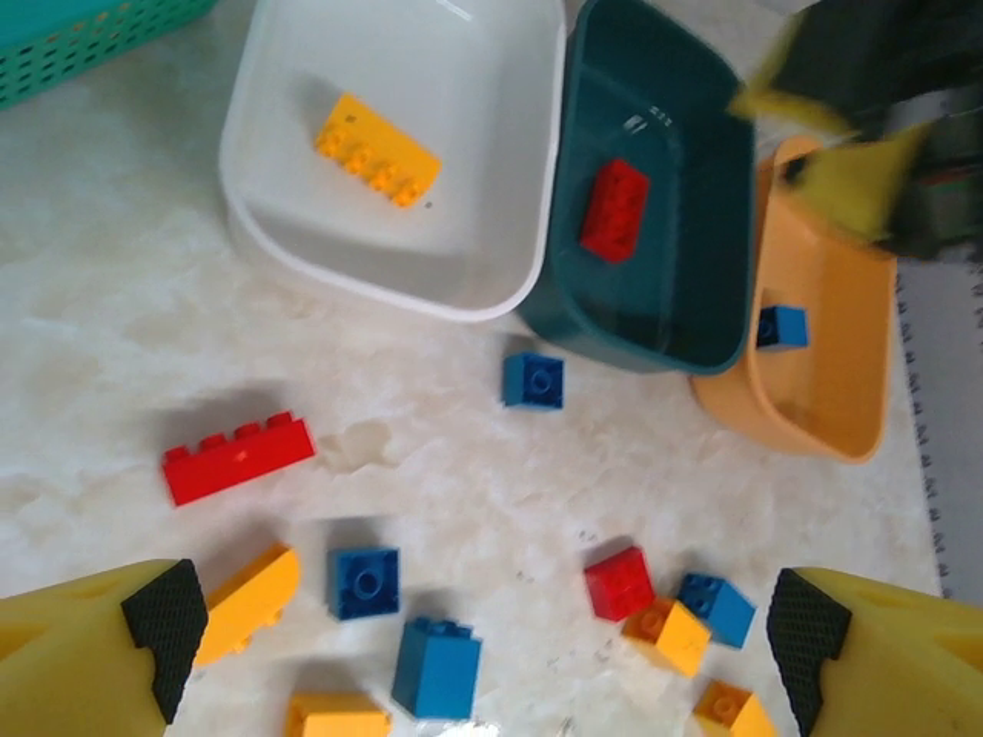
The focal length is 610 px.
### Relative to the gripper's fingertips, which is closer, the long red brick at (238, 456) or the blue brick at (781, 327)?
Options: the blue brick | the long red brick
the long red brick

### In the image, to move the white tub at (254, 185) to the blue brick at (781, 327), is the direction down or up?
Options: down | up
down

### Does the gripper lie to the left of the white tub at (254, 185)?
Options: Yes | No
No

### Judging by the photo, are the gripper fingertips left of the yellow brick at (378, 148) or right of it?
Options: left | right
right

### Relative to the white tub at (254, 185), is the blue brick at (781, 327) closer to or farther from the camera?
Options: closer | farther
farther

